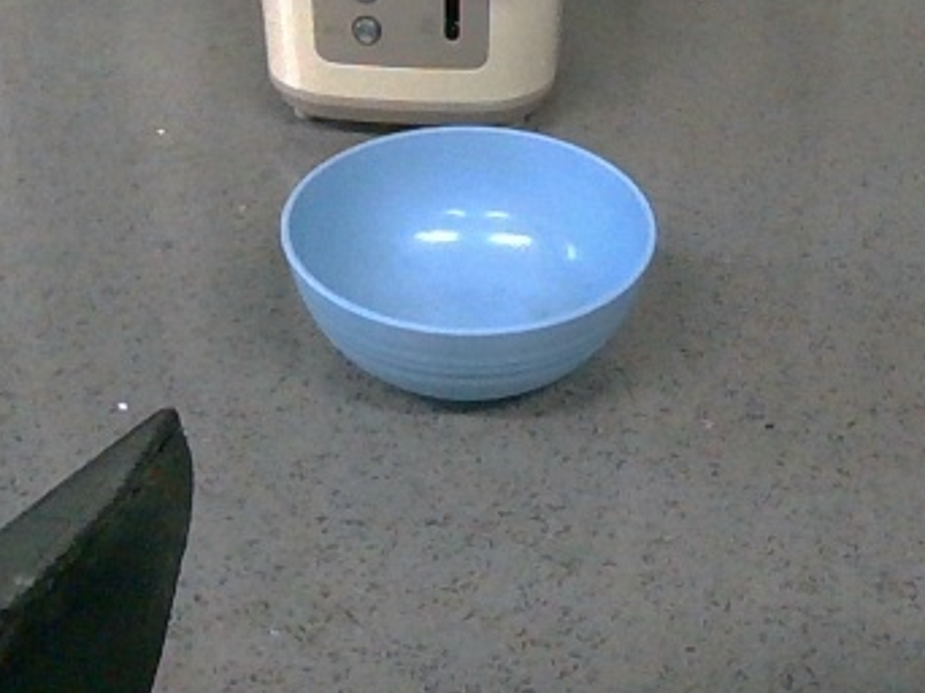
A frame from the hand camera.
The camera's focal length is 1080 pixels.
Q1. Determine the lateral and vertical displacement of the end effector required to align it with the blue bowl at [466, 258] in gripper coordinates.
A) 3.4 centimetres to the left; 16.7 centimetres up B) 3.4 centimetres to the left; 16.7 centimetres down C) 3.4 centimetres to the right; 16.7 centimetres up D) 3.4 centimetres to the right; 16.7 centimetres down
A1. B) 3.4 centimetres to the left; 16.7 centimetres down

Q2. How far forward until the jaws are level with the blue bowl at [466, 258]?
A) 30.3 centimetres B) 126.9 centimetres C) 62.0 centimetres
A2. A) 30.3 centimetres

